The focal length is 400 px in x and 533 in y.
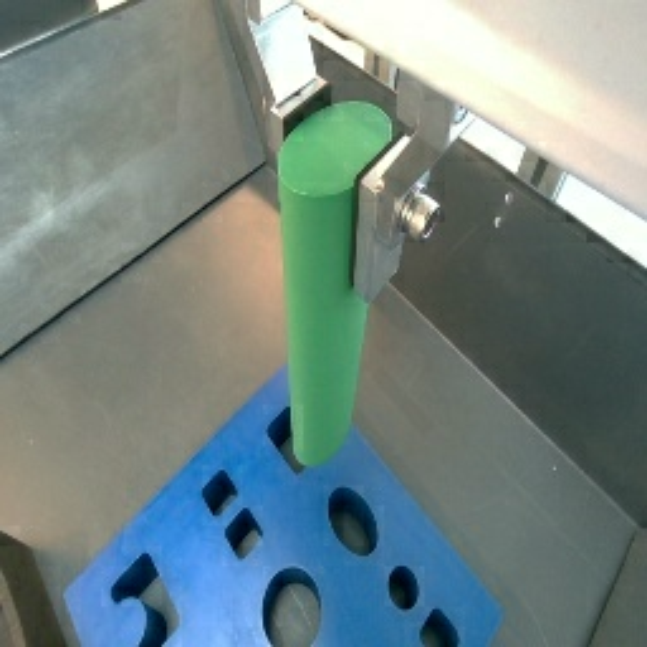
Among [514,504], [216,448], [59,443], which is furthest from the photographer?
[59,443]

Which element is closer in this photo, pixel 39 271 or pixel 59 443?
pixel 59 443

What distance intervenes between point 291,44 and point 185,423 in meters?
0.34

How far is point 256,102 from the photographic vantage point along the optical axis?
55.5cm

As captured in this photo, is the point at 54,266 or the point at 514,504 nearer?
the point at 514,504

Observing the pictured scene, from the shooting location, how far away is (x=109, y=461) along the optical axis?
384 mm

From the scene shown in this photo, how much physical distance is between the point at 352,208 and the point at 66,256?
0.45m

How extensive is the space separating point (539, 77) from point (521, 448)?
388 mm

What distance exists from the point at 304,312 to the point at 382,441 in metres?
0.28

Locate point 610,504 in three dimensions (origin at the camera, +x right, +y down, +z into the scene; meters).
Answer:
(0.277, 0.128, 0.368)

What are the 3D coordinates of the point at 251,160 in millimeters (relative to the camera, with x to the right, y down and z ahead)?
(-95, -179, 577)

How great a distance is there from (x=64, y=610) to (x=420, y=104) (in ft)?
1.30

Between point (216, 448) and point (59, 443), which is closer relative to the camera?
point (216, 448)

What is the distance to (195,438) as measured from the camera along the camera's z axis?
0.40 meters

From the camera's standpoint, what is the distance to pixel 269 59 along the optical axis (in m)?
0.12

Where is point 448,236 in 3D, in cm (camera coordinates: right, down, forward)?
(13.7, -6.8, 40.8)

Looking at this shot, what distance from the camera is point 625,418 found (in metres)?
0.34

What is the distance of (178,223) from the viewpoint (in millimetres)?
526

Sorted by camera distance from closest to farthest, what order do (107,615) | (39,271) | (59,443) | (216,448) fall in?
1. (107,615)
2. (216,448)
3. (59,443)
4. (39,271)

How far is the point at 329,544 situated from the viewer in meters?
0.30

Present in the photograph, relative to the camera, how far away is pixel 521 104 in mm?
70

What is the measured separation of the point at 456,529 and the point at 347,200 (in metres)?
0.32

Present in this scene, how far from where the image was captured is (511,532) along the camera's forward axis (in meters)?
0.36
